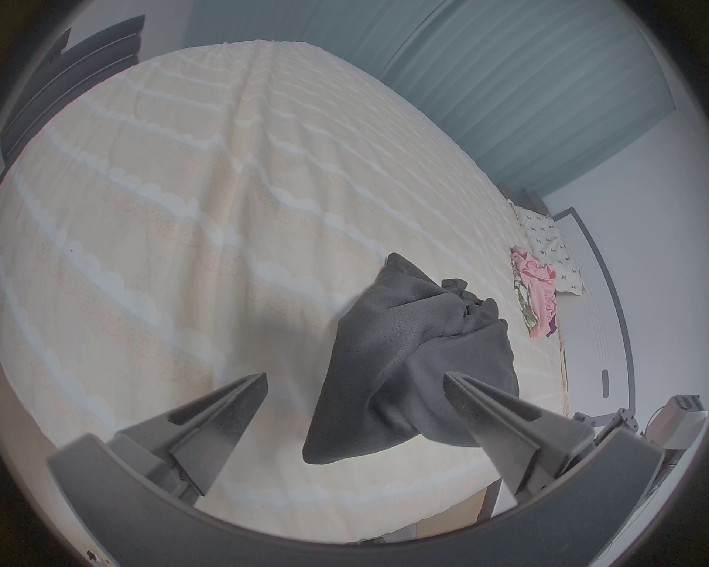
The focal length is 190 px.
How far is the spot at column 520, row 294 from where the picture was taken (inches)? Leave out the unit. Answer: 16.9
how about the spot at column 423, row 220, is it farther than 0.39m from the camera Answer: no
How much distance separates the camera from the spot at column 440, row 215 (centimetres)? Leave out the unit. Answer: 32.4
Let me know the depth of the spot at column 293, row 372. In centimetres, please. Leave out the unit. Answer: 12.0
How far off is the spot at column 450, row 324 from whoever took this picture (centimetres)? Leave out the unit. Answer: 16.4
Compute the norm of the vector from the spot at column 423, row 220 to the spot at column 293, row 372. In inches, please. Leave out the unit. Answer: 10.8
